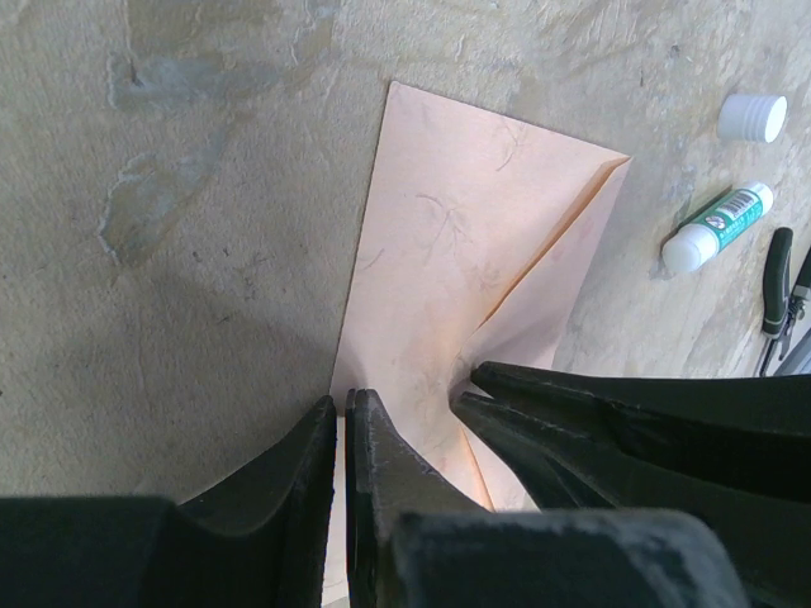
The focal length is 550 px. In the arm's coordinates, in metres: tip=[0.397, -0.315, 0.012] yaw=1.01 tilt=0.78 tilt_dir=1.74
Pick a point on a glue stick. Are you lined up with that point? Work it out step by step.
Glue stick: pixel (717, 226)
Where the gripper would land if lowered straight down: (338, 392)
Gap right in the picture ≈ 0.203 m
Gap up in the picture ≈ 0.025 m
Picture right, in the arm's axes = (cos(yaw), sin(yaw)) = (cos(1.01), sin(1.01)) = (0.532, 0.847)
Picture up, in the arm's axes = (-sin(yaw), cos(yaw)) = (-0.847, 0.532)
Move = gap right · picture right + gap up · picture up = 0.203 · (0.532, 0.847) + 0.025 · (-0.847, 0.532) = (0.087, 0.185) m
New position = tip + move = (0.397, -0.315) + (0.087, 0.185) = (0.484, -0.130) m
Distance to move = √(0.087² + 0.185²) = 0.204 m
Lined up (within 0.02 m)? 0.204 ≥ 0.02, so no
